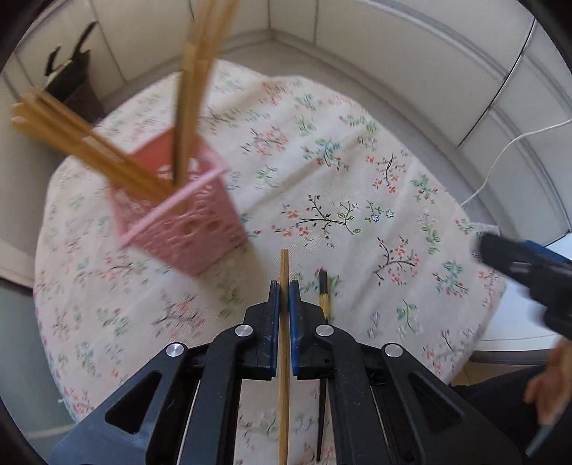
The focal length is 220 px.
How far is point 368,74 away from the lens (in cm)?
62.1

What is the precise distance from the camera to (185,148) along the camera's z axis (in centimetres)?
12.3

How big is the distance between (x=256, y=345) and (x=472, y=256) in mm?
263

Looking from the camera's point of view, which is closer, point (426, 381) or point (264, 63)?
point (426, 381)

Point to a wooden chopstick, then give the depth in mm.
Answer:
(283, 376), 113 mm

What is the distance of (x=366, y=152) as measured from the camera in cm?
24.0

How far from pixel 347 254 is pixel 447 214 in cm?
14.6

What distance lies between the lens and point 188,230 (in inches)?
5.19

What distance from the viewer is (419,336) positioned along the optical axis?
167mm

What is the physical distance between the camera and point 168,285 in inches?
7.27

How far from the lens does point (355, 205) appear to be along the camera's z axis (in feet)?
0.705

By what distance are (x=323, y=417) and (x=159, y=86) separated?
0.538m

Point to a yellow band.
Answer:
(324, 300)

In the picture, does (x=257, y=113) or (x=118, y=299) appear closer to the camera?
(x=118, y=299)

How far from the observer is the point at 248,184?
8.76 inches

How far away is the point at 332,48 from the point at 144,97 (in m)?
0.769

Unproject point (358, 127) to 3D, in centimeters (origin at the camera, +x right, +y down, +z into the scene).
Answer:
(9.4, -13.7, 25.0)

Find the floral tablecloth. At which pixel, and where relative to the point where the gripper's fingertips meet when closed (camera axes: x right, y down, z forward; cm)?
(358, 172), offset (8.1, -10.3, 9.9)

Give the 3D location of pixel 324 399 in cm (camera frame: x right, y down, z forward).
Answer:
(3.3, 14.4, 15.0)

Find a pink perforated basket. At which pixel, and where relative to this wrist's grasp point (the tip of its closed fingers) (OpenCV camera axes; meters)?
(186,222), offset (-0.060, -0.042, -0.007)

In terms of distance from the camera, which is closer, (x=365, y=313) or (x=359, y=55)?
(x=365, y=313)
